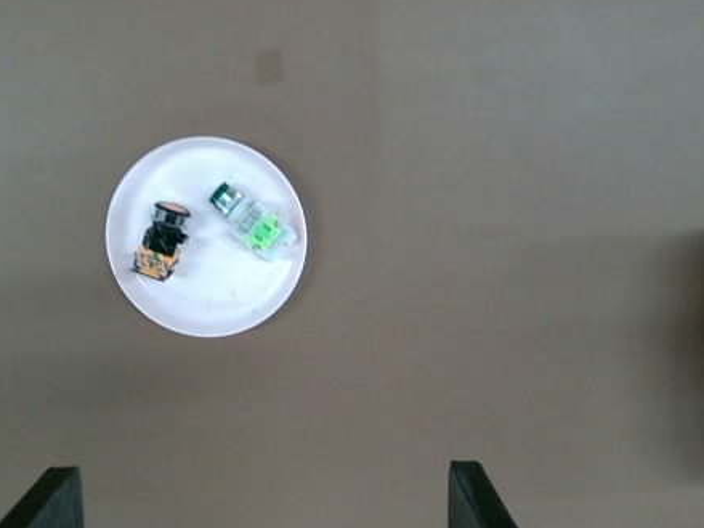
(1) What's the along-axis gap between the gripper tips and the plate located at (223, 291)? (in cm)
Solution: 43.0
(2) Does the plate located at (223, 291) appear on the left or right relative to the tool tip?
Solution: left
